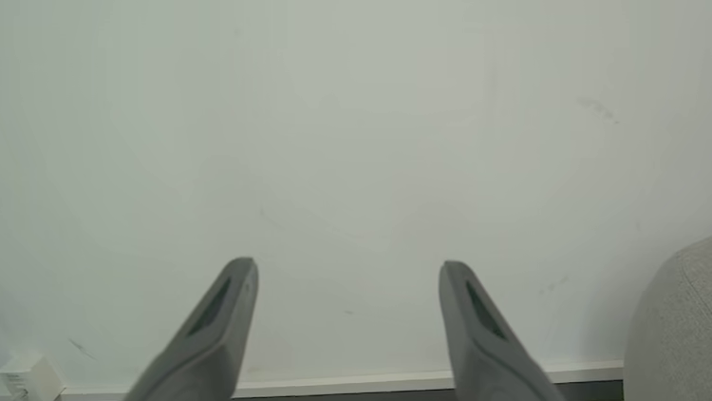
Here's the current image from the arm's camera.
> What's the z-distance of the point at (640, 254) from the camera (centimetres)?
About 56.0 cm.
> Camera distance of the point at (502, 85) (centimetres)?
The depth is 51.9 cm.
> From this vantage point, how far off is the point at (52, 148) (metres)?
I'd estimate 0.673 m.
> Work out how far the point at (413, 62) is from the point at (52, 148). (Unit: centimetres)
approx 52.7 cm
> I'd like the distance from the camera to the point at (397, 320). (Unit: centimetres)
67.2 cm or so.
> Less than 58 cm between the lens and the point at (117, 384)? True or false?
false
